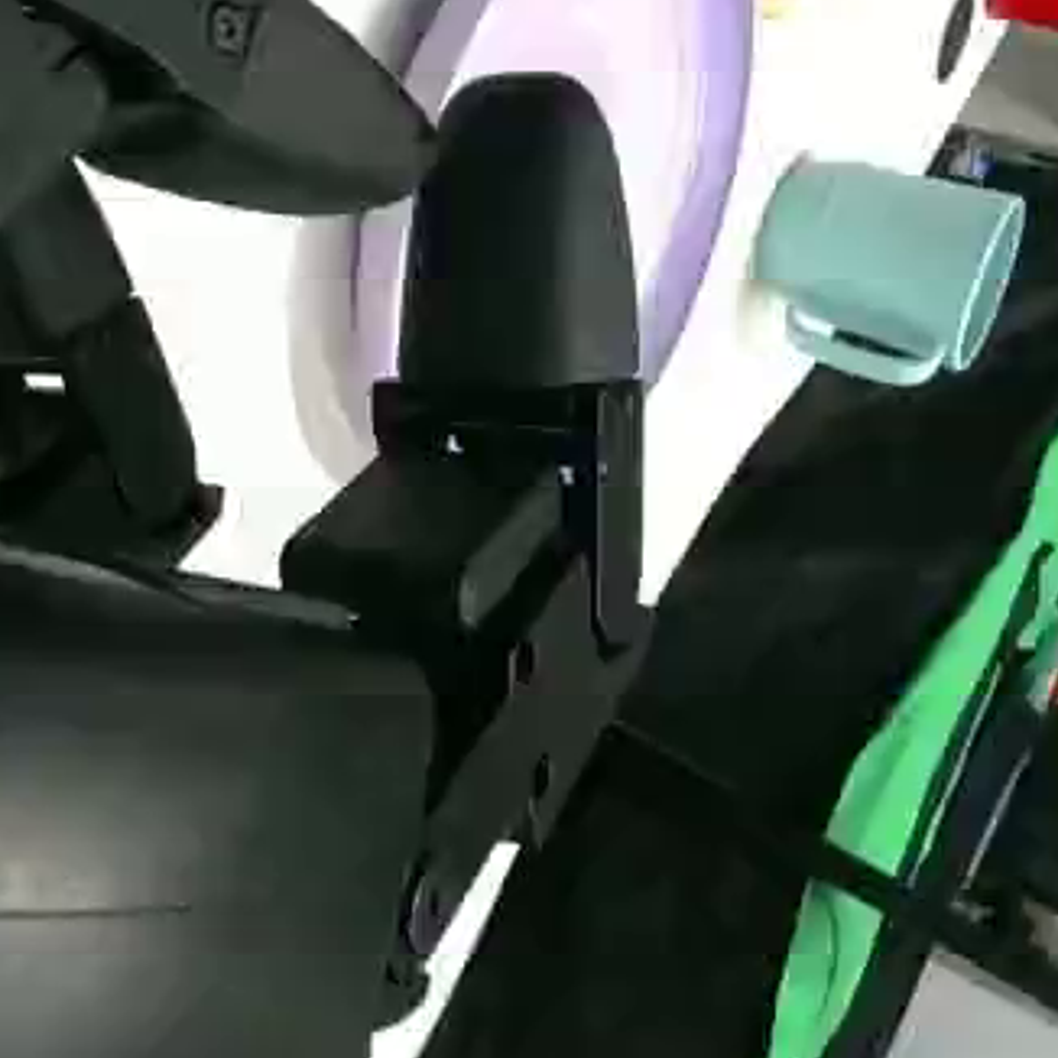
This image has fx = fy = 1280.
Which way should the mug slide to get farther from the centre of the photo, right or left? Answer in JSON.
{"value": "right"}
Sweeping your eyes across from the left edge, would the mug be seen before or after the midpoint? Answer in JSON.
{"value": "after"}
